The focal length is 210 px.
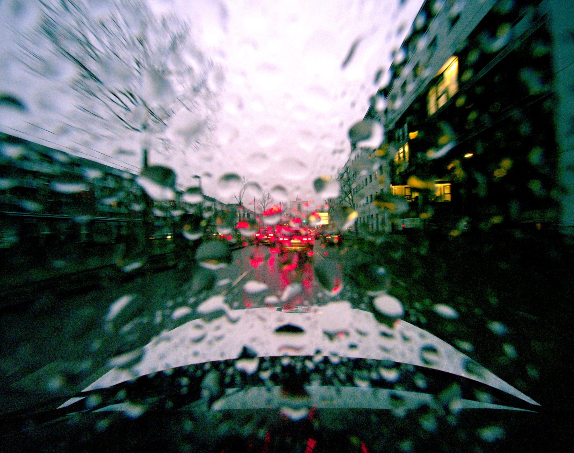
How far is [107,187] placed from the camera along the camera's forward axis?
4500 cm

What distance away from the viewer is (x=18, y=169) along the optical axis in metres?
31.3

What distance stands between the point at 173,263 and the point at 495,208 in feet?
129

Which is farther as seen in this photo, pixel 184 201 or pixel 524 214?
pixel 184 201

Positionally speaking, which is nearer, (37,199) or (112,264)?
(112,264)

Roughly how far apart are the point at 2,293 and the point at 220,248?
1088 centimetres

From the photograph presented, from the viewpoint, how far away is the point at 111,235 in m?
20.5

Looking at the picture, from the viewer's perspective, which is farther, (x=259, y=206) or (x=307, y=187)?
(x=307, y=187)

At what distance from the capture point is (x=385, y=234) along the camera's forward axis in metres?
27.4

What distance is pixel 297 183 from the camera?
4593cm

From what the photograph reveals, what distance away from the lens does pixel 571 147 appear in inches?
359

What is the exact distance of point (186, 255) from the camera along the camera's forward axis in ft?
36.3

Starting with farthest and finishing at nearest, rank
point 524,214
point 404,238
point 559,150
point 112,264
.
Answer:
point 524,214 → point 404,238 → point 559,150 → point 112,264

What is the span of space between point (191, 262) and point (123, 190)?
51.9m

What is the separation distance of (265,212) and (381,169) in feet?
89.8

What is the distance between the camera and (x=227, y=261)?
10.6 meters

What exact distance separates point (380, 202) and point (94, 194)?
175ft

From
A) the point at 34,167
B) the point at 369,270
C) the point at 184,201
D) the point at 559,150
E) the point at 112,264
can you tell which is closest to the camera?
the point at 369,270

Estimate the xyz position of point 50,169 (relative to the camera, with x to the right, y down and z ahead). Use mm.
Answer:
(-39505, -9032, 35320)

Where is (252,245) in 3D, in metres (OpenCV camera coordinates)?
(-3.58, 1.84, 20.01)

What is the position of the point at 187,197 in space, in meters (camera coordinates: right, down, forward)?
(-36.84, -9.82, 76.72)

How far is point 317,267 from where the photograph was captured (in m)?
10.4

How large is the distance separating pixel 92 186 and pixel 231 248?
4368cm
